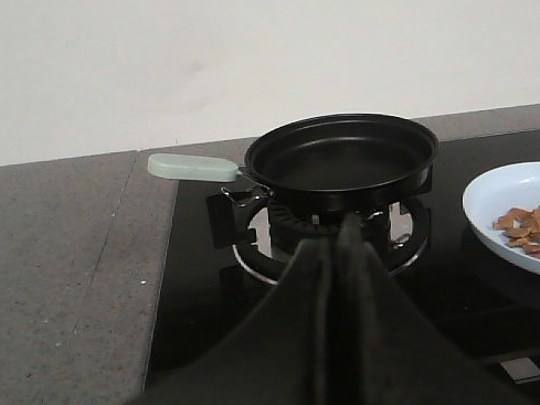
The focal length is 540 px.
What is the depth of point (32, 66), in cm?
64.5
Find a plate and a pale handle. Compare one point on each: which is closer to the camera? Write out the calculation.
Plate: at (528, 185), depth ~ 54.3 cm
Pale handle: at (165, 164), depth ~ 37.5 cm
Comparison: 37.5 < 54.3
Answer: pale handle
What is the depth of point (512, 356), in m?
0.357
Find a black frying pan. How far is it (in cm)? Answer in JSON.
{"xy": [336, 163], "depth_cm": 50.3}
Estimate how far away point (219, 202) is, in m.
0.445
